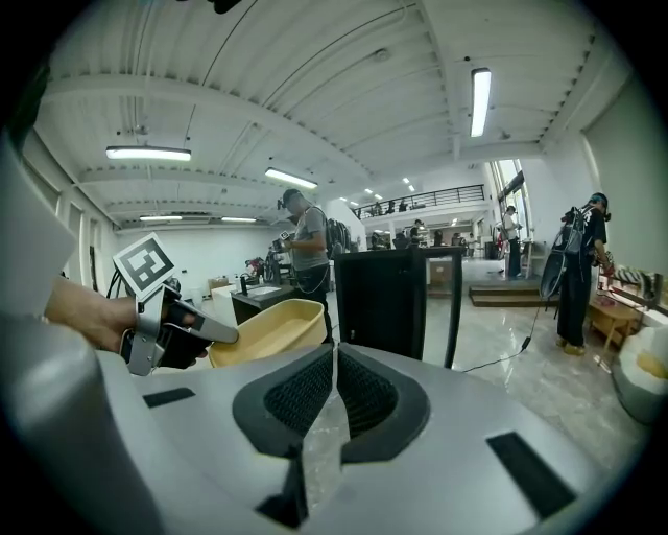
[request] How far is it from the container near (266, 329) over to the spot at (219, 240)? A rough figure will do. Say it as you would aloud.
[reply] Six hundred six centimetres
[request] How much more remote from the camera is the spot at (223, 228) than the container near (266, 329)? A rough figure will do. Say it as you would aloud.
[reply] Four hundred fifty-seven centimetres
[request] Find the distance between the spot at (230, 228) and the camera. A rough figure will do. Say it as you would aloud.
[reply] Four hundred ninety-five centimetres
